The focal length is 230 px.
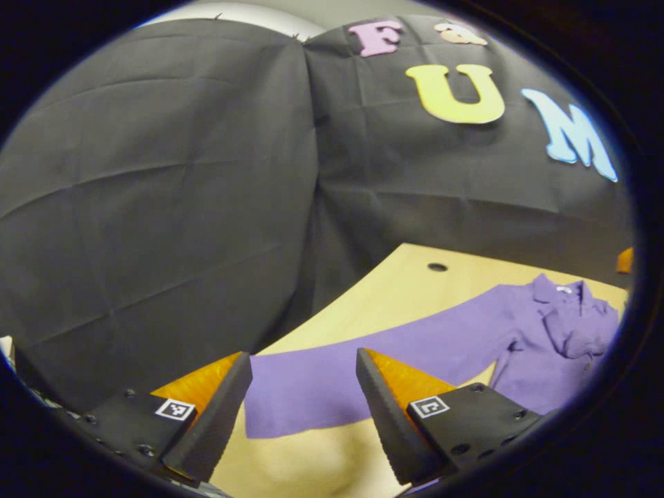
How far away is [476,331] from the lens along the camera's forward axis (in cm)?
28.1

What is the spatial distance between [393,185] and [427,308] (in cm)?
57.2

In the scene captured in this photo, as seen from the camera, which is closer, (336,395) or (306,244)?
(336,395)

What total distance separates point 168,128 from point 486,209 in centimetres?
106.1

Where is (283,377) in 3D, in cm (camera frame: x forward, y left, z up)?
(22.1, 5.3, -17.7)

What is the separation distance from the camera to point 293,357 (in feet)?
0.838

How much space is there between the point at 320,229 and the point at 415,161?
572 millimetres

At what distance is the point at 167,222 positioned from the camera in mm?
535

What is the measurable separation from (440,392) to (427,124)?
84.1 cm

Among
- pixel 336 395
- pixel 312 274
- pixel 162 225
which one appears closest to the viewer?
pixel 336 395

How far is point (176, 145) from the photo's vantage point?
50.1 cm

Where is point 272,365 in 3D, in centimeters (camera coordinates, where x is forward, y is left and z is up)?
(23.9, 7.1, -17.0)

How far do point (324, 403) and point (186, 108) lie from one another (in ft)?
3.080

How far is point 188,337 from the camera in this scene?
0.599 m

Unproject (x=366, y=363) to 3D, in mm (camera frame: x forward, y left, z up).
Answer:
(122, -24, -82)

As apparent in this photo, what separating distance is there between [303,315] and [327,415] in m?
0.929

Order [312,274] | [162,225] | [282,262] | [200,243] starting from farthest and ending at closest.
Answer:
[312,274]
[282,262]
[200,243]
[162,225]

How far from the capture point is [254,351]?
0.841 metres

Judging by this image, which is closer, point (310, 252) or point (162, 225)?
point (162, 225)

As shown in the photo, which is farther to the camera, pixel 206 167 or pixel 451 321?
pixel 206 167

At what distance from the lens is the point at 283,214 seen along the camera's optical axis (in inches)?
35.06

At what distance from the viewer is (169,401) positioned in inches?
2.15

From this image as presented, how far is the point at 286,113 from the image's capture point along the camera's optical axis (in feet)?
2.654
